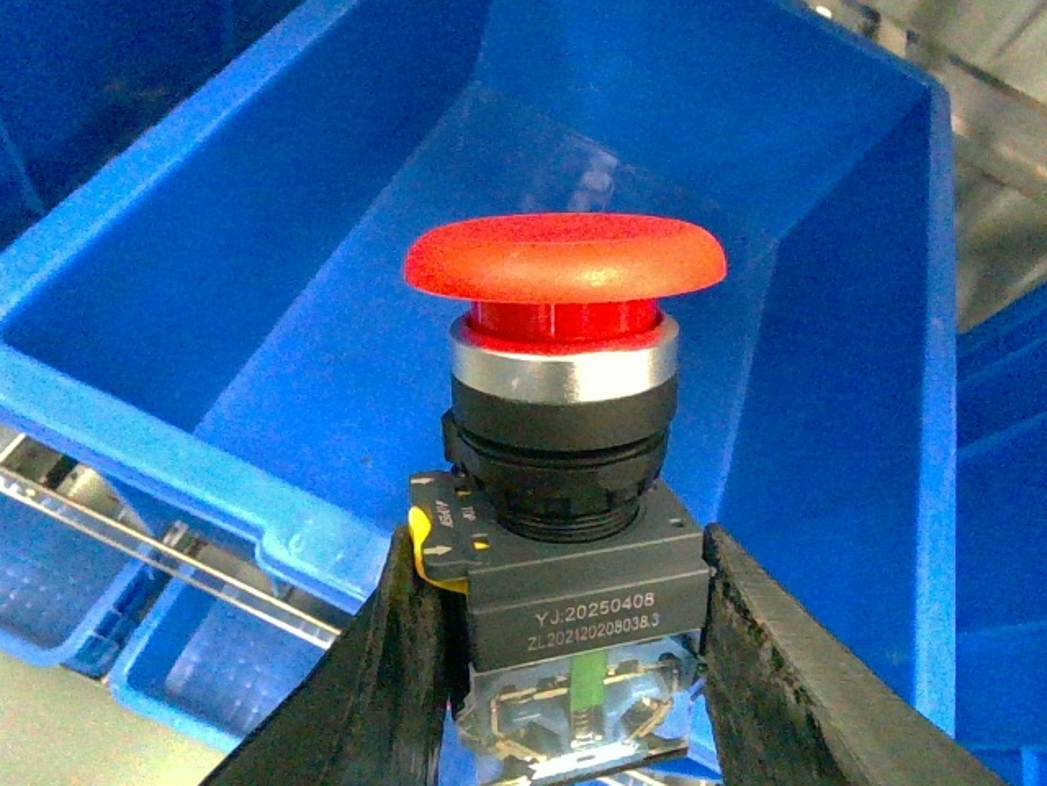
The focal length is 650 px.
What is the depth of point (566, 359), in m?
0.072
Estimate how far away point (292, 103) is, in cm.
29.2
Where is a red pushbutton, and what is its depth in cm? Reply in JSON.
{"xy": [547, 277], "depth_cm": 6.9}
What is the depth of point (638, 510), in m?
0.086
